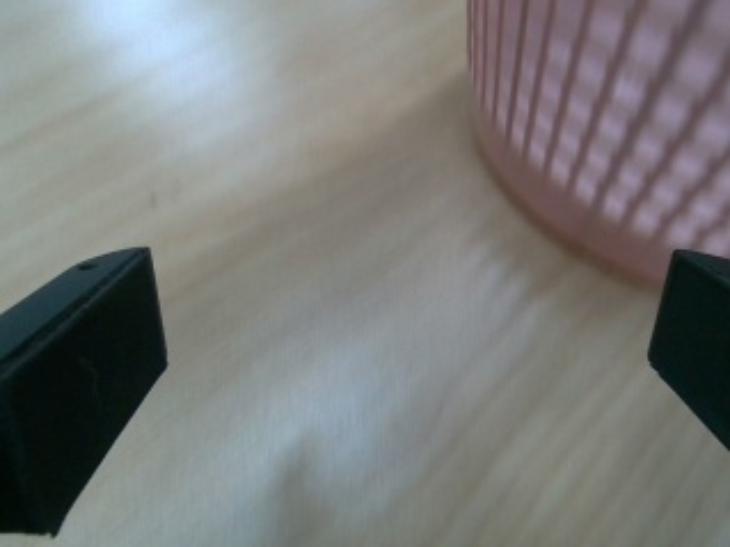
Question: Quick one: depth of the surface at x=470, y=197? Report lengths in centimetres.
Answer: About 19 centimetres from the camera.

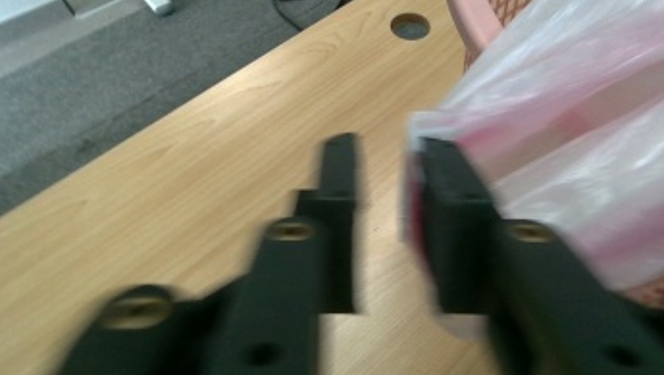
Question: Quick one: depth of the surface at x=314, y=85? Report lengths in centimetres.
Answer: About 47 centimetres from the camera.

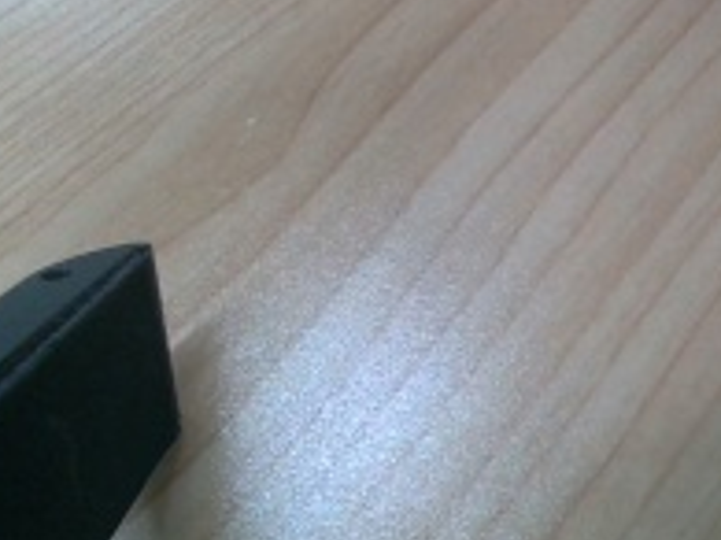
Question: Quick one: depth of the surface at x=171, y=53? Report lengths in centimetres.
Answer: About 13 centimetres from the camera.

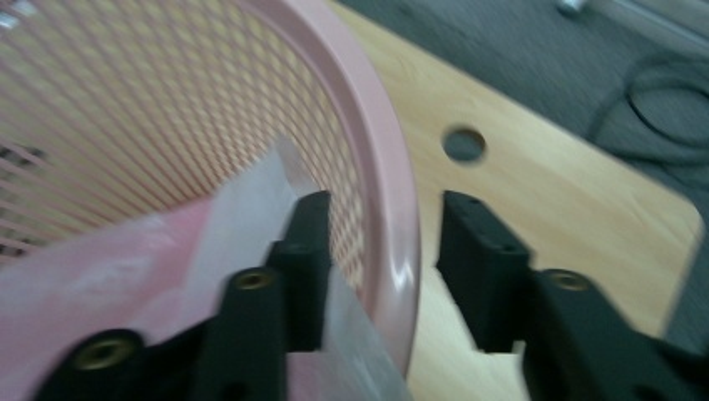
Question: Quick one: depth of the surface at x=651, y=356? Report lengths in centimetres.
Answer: About 5 centimetres from the camera.

